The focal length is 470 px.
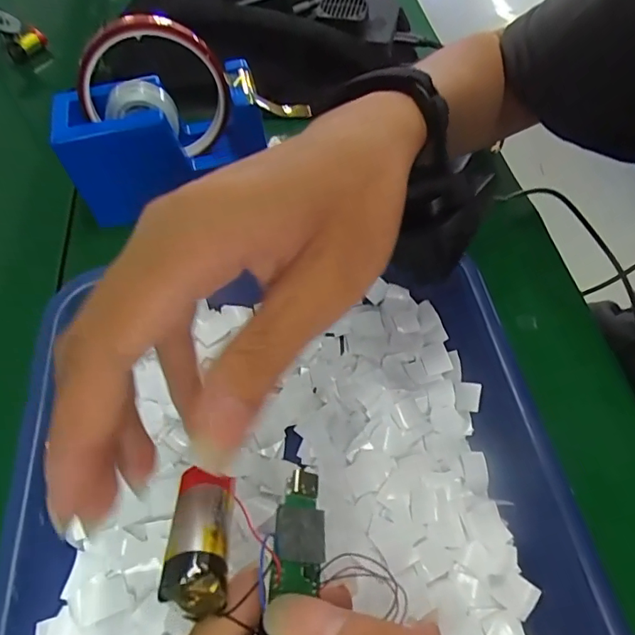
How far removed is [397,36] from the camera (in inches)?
17.18

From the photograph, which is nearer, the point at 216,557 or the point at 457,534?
the point at 216,557

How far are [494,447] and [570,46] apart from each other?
220 millimetres

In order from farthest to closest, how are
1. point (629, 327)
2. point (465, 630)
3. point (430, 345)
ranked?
point (629, 327) → point (430, 345) → point (465, 630)

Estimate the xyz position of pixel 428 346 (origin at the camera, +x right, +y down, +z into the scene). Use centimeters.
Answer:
(6.7, 1.7, 28.7)

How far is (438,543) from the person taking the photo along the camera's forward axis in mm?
222

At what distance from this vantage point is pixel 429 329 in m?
0.290

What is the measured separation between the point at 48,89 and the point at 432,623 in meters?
0.587

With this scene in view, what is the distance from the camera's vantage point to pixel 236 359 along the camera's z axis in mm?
126

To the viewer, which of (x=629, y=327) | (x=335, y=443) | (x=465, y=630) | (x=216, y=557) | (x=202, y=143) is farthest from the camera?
(x=629, y=327)

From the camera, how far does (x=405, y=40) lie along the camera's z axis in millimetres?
442

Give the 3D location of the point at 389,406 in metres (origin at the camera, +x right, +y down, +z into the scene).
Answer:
(0.040, 0.049, 0.259)

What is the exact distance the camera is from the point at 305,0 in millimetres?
423

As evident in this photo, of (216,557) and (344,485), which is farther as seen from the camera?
(344,485)

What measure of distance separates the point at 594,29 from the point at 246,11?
0.269 m

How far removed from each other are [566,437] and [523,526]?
0.089 meters

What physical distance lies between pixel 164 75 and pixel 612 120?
1.083ft

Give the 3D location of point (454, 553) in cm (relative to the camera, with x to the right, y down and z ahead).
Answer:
(6.4, 11.0, 22.0)

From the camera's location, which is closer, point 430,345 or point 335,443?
point 335,443

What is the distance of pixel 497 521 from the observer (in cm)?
22.6

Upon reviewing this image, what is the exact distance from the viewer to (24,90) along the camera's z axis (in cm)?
51.8

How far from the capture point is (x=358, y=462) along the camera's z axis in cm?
23.9

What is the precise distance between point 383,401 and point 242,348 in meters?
0.151
